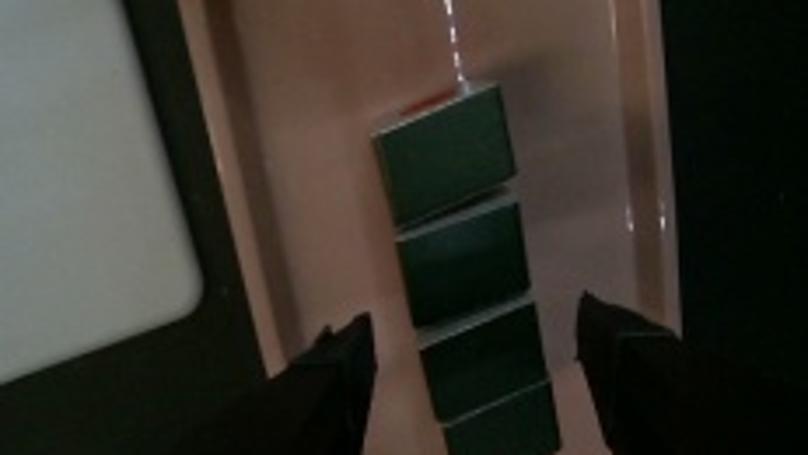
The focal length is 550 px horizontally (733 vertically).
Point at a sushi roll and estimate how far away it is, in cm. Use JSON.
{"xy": [466, 295], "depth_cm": 15.8}
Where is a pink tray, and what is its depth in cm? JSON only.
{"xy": [281, 173], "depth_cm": 18.1}
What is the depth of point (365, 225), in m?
0.189
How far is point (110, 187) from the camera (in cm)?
17.0
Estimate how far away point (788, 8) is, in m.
0.204
